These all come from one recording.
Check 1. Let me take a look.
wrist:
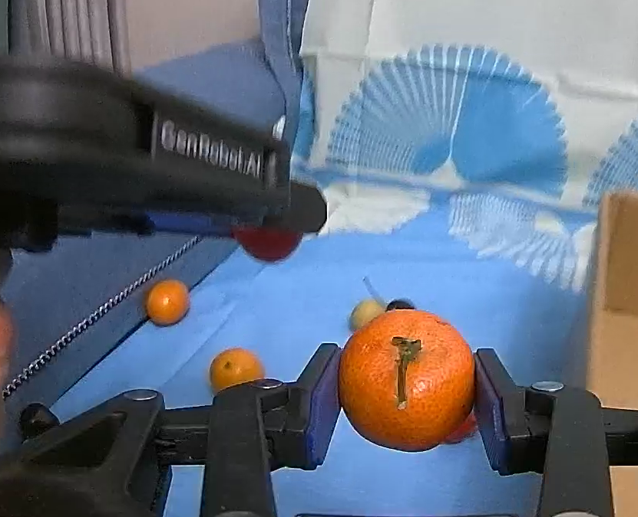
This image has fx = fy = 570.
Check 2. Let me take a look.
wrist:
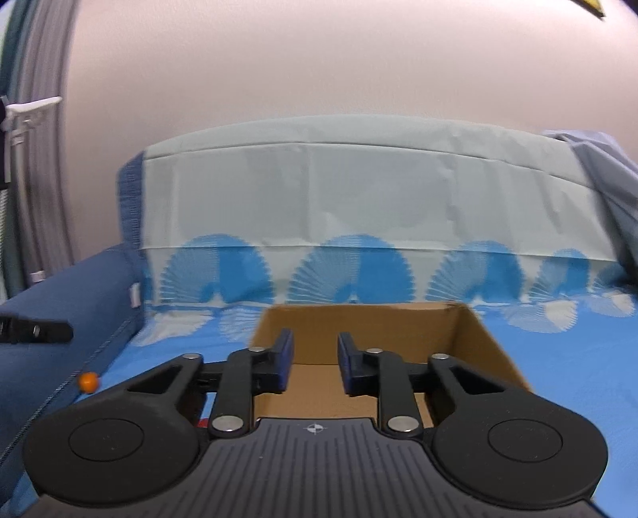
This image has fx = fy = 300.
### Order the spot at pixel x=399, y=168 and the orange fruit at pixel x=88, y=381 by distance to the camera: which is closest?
Should be the orange fruit at pixel x=88, y=381.

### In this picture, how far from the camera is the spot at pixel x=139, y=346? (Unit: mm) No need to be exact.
527 millimetres, roughly.

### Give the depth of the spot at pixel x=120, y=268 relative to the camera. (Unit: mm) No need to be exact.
The spot at pixel x=120, y=268 sits about 570 millimetres away.

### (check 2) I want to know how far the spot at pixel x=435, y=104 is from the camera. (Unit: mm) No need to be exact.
Close to 684 millimetres.

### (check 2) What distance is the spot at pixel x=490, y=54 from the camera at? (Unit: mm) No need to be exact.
It's about 618 millimetres away.

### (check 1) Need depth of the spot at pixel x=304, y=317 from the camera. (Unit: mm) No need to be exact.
About 479 millimetres.

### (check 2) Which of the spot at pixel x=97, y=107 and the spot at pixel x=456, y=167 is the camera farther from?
My answer is the spot at pixel x=97, y=107.

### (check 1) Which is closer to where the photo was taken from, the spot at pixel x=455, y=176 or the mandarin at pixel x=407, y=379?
That's the mandarin at pixel x=407, y=379.

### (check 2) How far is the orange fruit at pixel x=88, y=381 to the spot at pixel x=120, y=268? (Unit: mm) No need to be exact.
It comes to 280 millimetres.

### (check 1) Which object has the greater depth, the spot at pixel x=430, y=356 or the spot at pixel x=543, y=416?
The spot at pixel x=430, y=356 is further away.

